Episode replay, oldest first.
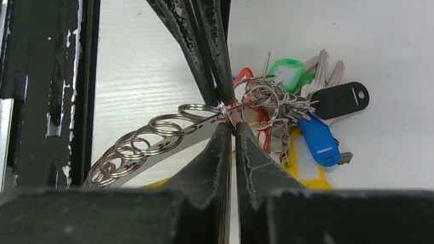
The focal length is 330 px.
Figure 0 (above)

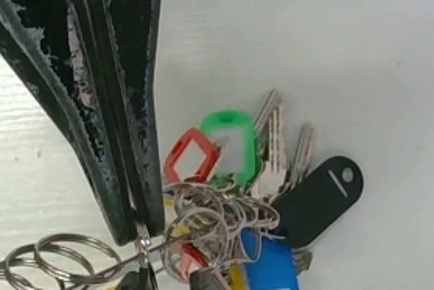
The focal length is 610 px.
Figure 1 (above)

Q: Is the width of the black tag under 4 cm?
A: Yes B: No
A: A: Yes
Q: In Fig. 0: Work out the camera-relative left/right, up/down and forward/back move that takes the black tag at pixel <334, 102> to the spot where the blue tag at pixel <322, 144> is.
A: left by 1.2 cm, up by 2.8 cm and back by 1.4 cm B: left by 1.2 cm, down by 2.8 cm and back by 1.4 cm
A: B: left by 1.2 cm, down by 2.8 cm and back by 1.4 cm
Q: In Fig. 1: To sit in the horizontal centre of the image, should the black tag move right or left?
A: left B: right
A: A: left
